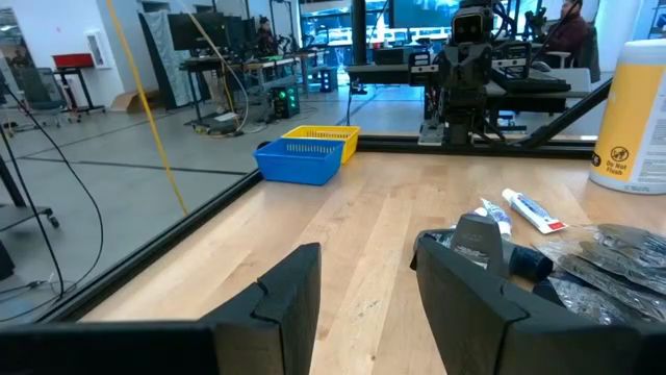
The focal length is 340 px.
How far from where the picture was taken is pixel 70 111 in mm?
5722

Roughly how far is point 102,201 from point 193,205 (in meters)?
0.87

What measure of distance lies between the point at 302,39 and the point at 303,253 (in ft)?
19.20

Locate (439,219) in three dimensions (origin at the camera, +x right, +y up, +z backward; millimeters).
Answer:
(147, -40, -478)

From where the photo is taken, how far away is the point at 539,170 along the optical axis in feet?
2.01

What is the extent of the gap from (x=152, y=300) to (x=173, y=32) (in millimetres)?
4834

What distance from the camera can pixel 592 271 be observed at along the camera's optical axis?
0.33 meters

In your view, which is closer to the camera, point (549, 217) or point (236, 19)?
point (549, 217)

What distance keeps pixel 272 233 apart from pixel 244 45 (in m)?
5.09

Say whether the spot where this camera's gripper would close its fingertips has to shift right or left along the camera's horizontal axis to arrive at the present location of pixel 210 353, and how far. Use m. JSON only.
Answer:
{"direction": "left", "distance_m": 0.024}

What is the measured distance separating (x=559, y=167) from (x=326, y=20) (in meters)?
5.35

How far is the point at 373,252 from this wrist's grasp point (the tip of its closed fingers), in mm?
314

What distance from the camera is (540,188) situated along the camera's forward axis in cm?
54.6

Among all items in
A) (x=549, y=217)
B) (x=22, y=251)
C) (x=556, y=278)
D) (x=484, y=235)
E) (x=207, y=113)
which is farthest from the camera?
(x=207, y=113)

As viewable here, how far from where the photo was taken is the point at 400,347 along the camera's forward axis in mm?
287

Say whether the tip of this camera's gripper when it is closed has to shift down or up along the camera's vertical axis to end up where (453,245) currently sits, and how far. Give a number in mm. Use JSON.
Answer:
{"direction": "down", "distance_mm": 25}

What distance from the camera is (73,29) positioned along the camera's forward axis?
548.2 centimetres

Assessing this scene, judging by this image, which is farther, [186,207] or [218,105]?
[218,105]

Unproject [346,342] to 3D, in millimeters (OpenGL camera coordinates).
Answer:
(9, -133, -295)

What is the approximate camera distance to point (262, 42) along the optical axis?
5.19m

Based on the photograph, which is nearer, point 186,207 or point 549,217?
point 549,217

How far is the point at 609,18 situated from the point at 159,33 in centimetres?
619.5

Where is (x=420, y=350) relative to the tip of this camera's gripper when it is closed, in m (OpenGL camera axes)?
(0.062, -0.115, -0.173)

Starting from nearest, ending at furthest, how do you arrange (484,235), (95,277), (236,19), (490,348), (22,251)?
(490,348), (484,235), (95,277), (22,251), (236,19)

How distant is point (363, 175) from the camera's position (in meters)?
0.65

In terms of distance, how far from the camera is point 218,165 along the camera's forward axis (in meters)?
3.40

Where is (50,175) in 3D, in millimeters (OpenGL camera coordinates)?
(-2991, 163, -3494)
